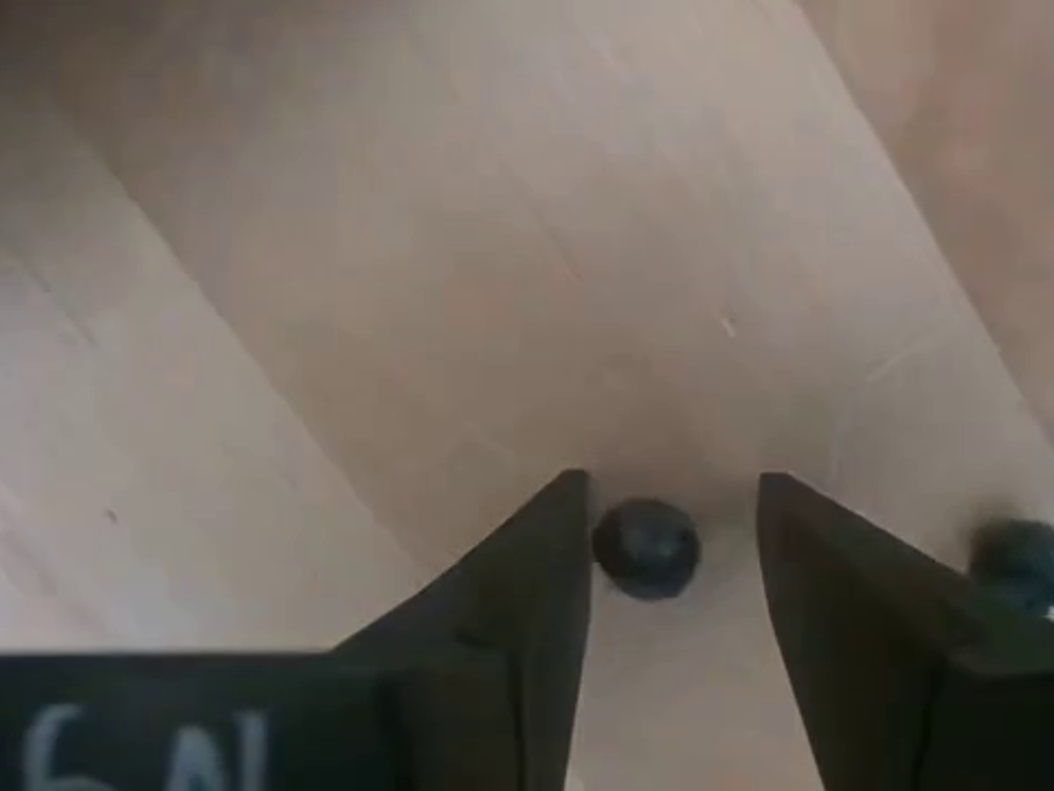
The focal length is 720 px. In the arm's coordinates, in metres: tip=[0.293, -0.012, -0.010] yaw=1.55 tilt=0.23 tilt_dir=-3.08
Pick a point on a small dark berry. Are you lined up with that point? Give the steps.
Small dark berry: pixel (642, 546)
Going straight down, the gripper lands at: (689, 518)
Gap right in the image ≈ -0.007 m
Gap up in the image ≈ -0.003 m
Image right, in the arm's axes = (cos(yaw), sin(yaw)) = (cos(1.55), sin(1.55)) = (0.021, 1.000)
Image up, in the arm's axes = (-sin(yaw), cos(yaw)) = (-1.000, 0.021)
Move = gap right · image right + gap up · image up = -0.007 · (0.021, 1.000) + (-0.003) · (-1.000, 0.021) = (0.003, -0.007) m
Goal = tip + move = (0.293, -0.012) + (0.003, -0.007) = (0.296, -0.019) m
Length of the move = √(0.003² + (-0.007)²) = 0.008 m
Lined up (within 0.02 m)? 0.008 < 0.02, so yes
